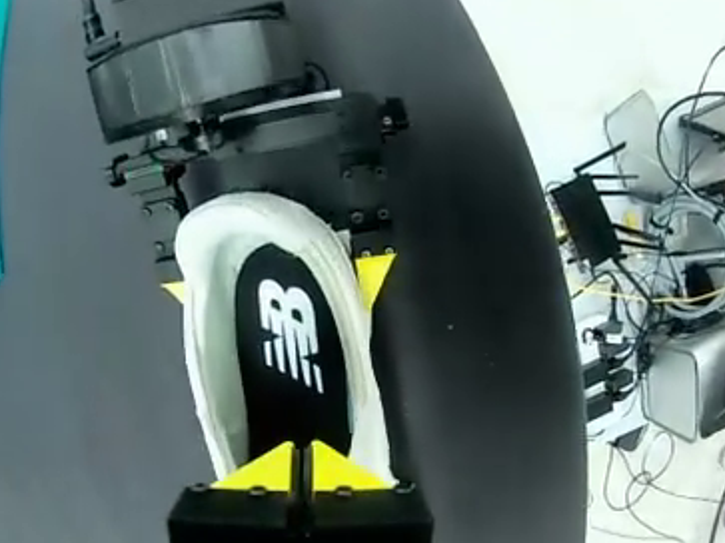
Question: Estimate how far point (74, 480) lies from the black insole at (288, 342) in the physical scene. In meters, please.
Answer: Straight-line distance, the black insole at (288, 342) to point (74, 480): 0.235 m.

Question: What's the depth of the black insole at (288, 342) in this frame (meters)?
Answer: From the lens, the black insole at (288, 342) is about 0.209 m away.

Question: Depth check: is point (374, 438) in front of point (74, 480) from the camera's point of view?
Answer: yes

